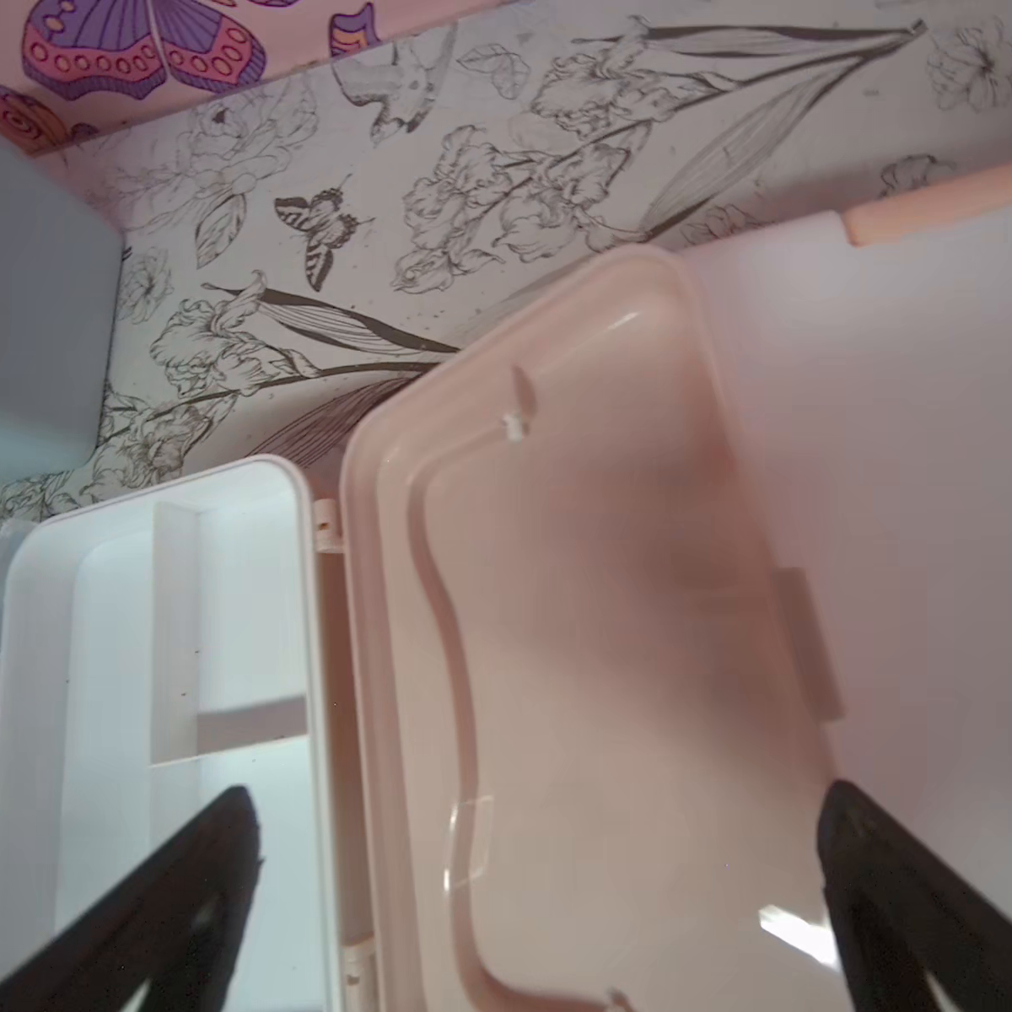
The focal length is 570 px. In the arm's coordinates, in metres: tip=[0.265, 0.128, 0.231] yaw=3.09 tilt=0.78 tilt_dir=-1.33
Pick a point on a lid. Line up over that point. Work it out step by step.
Lid: at (849, 497)
Going straight down, the gripper lands at: (611, 755)
Offset right in the picture ≈ 0.071 m
Offset up in the picture ≈ 0.067 m
Picture right, in the arm's axes = (cos(yaw), sin(yaw)) = (cos(3.09), sin(3.09)) = (-0.999, 0.052)
Picture up, in the arm's axes = (-sin(yaw), cos(yaw)) = (-0.052, -0.999)
Move = offset right · picture right + offset up · picture up = 0.071 · (-0.999, 0.052) + 0.067 · (-0.052, -0.999) = (-0.074, -0.063) m
New position = tip + move = (0.265, 0.128) + (-0.074, -0.063) = (0.191, 0.065) m
Distance to move = √((-0.074)² + (-0.063)²) = 0.097 m
Lined up to begin with (within 0.02 m)? 0.097 ≥ 0.02, so no
